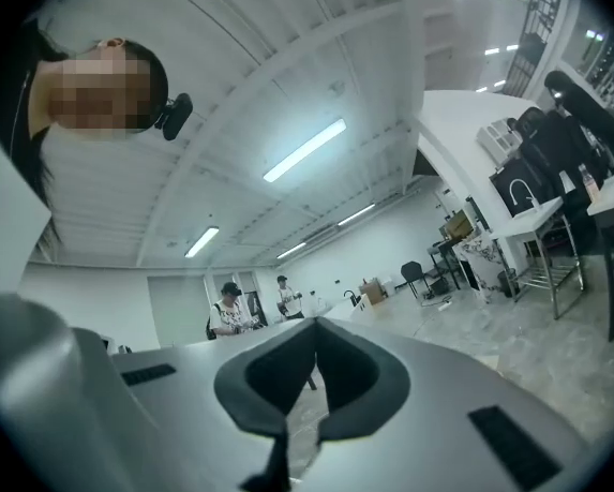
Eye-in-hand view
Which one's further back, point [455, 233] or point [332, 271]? point [332, 271]
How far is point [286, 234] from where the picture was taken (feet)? 14.9 feet
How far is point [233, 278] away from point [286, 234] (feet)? 7.1 feet
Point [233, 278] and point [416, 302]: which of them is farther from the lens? point [233, 278]
